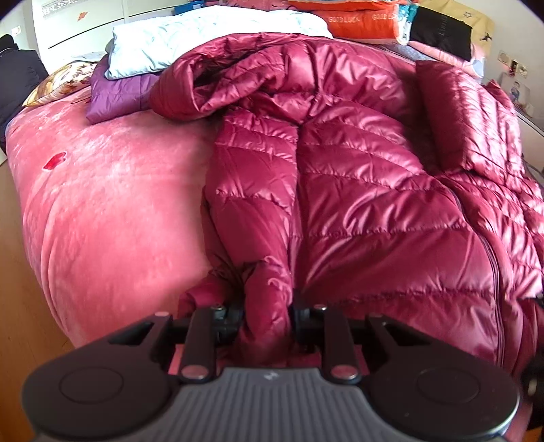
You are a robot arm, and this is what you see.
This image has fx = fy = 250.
If I'm looking through this camera, how far away is the purple garment seen at (x=115, y=99)? Measure in metres. Answer in a sentence.
That's 0.280 metres.

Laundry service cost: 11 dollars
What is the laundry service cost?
11 dollars

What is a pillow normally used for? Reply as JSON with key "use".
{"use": "resting the head on"}

Camera distance of the spot at (x=173, y=306)? Measure in metres. Answer in a sentence.
It's about 0.141 metres away.

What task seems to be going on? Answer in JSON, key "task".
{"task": "handling or folding a jacket"}

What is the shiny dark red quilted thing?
A puffer jacket

From this vantage point, how far off is the pink bed seen at (x=101, y=211)? Measure in metres. Answer in a sentence.
That's 0.186 metres.

Would you say the pale blue pillow seen at (x=190, y=40) lies more than 0.2 metres from where the camera is?
yes

